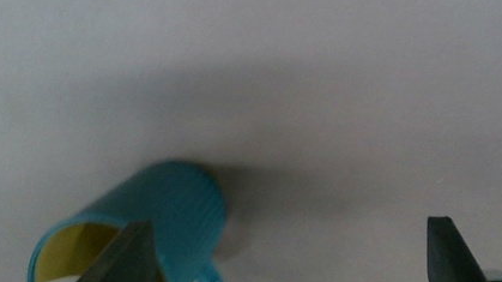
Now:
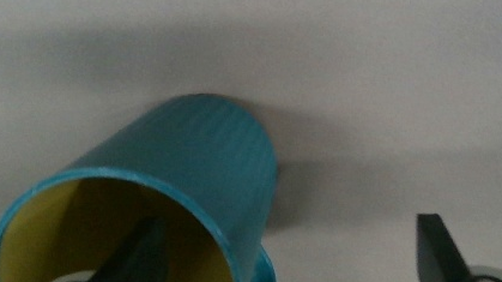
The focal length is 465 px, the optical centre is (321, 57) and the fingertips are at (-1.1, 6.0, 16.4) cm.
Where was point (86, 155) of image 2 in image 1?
[90, 205]
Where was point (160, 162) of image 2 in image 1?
[136, 211]
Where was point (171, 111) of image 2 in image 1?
[156, 172]
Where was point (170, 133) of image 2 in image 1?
[149, 191]
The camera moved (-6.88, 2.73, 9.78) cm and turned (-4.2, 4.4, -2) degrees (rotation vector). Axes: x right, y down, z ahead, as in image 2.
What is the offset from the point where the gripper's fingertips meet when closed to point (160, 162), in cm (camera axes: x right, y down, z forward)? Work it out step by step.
Match in image 1: (136, 211)
Lens distortion: small
Without the rotation = (136, 211) rotated by (4.2, -4.4, 2) degrees = (93, 171)
Parallax in x = 93 − 160 = -67 px
Pixels from centre = 93 − 321 = -228 px
Depth = (focal length × move right − pixels from centre × move ahead) ÷ parallax = (465 × (-6.88) − (-228) × 9.78) ÷ (-67) = (-3199.2 − (-2229.84)) ÷ (-67) = -969.36 ÷ (-67) = 14.5 cm
Right of the camera = (x − centre x) × depth ÷ focal length = (160 − 321) × 14.5 ÷ 465 = -5.0 cm
Down from the camera = (y − centre y) × depth ÷ focal length = (162 − 57) × 14.5 ÷ 465 = 3.3 cm
From the fingertips = (right, down, depth) − fingertips = (-5.0, 3.3, 14.5) − (-1.1, 6.0, 16.4) = (-3.9, -2.7, -1.9) cm
Between the fingers? no
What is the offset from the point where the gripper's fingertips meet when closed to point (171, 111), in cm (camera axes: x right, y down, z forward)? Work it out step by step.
Match in image 1: (156, 172)
Lens distortion: small
Without the rotation = (156, 172) rotated by (4.2, -4.4, 2) degrees = (114, 133)
Parallax in x = 114 − 171 = -57 px
Pixels from centre = 114 − 321 = -207 px
Depth = (focal length × move right − pixels from centre × move ahead) ÷ parallax = (465 × (-6.88) − (-207) × 9.78) ÷ (-57) = (-3199.2 − (-2024.46)) ÷ (-57) = -1174.74 ÷ (-57) = 20.6 cm
Right of the camera = (x − centre x) × depth ÷ focal length = (171 − 321) × 20.6 ÷ 465 = -6.6 cm
Down from the camera = (y − centre y) × depth ÷ focal length = (111 − 57) × 20.6 ÷ 465 = 2.4 cm
From the fingertips = (right, down, depth) − fingertips = (-6.6, 2.4, 20.6) − (-1.1, 6.0, 16.4) = (-5.5, -3.6, 4.2) cm
Between the fingers? no
